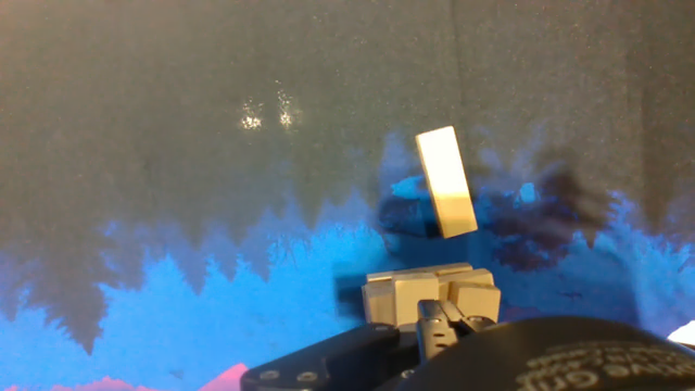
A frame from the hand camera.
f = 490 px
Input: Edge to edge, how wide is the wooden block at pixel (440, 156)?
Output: ~1.1 in.
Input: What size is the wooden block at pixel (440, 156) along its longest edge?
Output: ~3.1 in.
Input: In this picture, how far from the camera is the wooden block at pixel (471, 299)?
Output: ~10.5 in.
